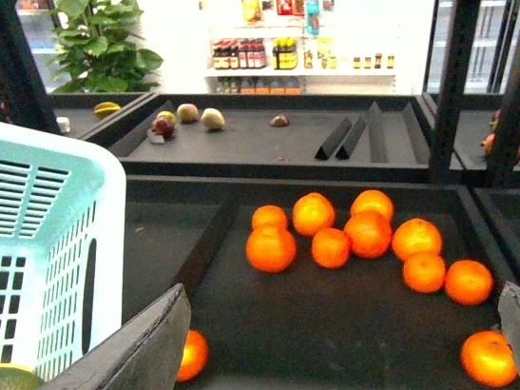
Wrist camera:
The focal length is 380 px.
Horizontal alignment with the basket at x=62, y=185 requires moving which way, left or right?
left

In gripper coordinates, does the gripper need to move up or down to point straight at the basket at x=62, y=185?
Down.

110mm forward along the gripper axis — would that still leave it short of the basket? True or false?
True.

